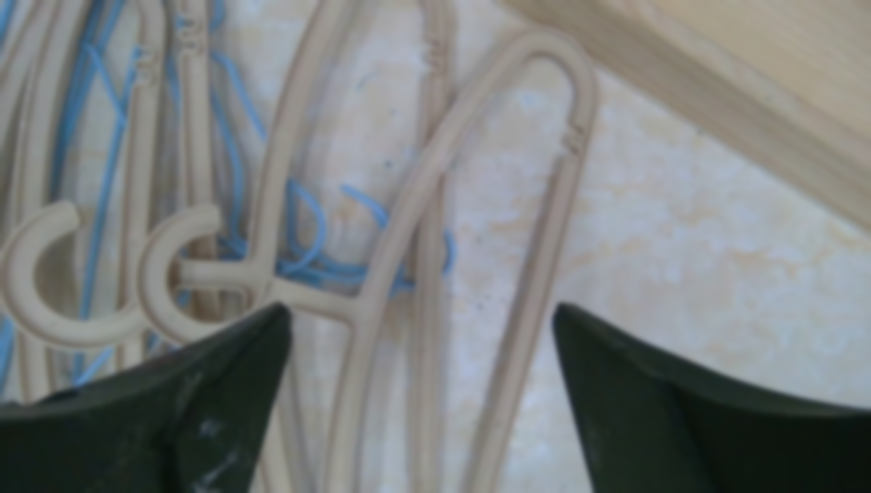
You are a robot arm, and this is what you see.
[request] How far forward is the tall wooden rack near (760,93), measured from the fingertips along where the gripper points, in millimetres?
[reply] 154mm
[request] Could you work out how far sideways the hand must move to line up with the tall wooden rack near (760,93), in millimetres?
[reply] right by 194mm
